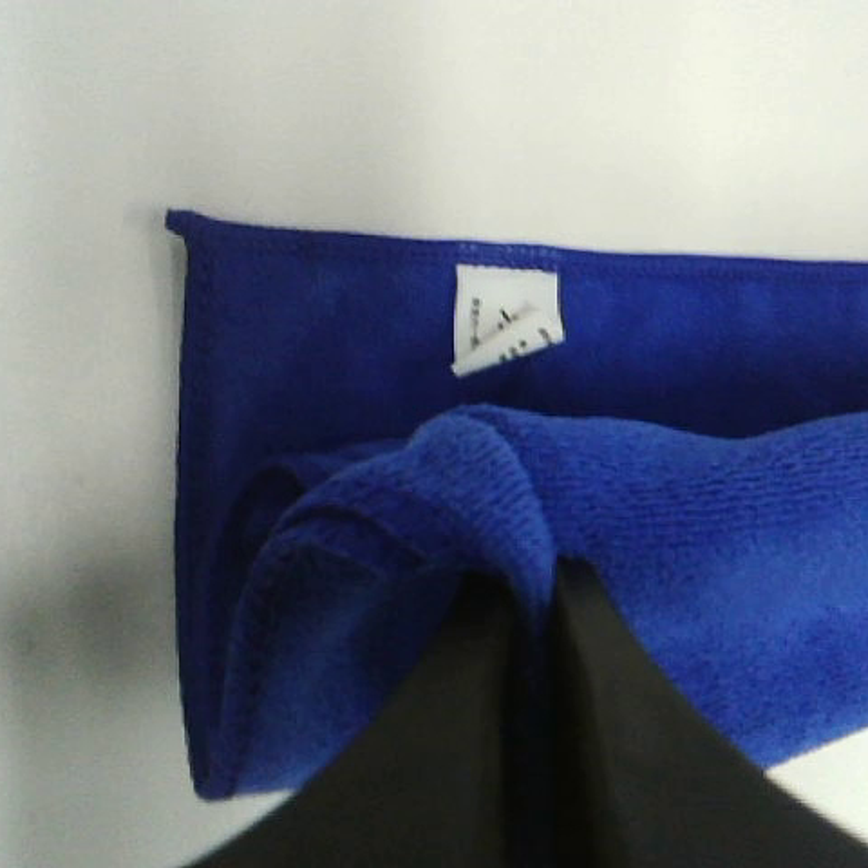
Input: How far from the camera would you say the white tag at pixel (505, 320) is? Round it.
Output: 8in
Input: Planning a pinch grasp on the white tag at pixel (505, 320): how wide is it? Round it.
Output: 1in
